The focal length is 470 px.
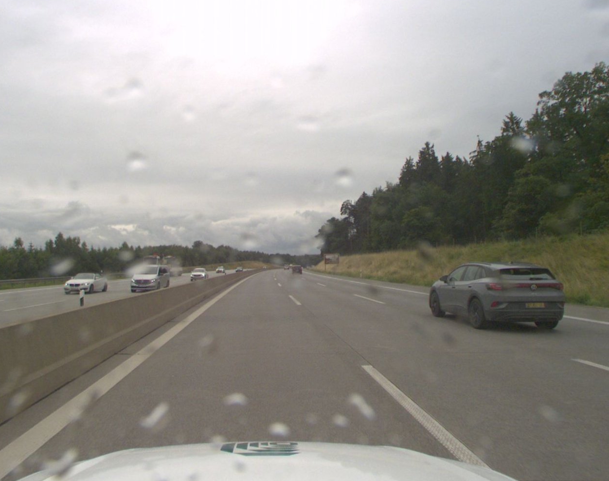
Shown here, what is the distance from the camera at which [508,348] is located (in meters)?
8.86

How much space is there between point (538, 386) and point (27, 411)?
6.01 meters

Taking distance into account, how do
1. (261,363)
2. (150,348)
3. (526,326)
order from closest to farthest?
(261,363)
(150,348)
(526,326)

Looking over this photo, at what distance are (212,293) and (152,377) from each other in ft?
63.1

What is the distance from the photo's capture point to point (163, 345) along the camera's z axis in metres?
8.95

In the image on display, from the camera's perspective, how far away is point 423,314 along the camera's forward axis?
14913 mm

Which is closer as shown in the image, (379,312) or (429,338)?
(429,338)

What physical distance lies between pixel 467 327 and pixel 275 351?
227 inches

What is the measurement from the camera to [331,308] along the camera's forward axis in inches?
676

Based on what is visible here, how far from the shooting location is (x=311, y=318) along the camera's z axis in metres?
13.7

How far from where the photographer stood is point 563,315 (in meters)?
9.58

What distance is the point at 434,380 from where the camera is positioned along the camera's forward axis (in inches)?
254

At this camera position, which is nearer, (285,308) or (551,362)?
(551,362)

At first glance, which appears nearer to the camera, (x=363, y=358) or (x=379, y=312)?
(x=363, y=358)

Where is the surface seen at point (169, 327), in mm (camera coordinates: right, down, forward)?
(-3530, 2191, 11697)

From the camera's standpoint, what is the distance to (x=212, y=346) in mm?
8896

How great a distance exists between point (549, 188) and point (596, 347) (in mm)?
39180

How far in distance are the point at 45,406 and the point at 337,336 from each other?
21.0ft

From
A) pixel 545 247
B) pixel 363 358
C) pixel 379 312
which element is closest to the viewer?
pixel 363 358

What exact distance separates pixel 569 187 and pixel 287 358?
4718cm

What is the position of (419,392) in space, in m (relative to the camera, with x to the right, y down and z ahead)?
(1.34, 1.83, 5.83)

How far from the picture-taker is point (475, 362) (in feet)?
25.2

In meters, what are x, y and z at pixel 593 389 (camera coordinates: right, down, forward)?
(3.45, 1.80, 6.08)
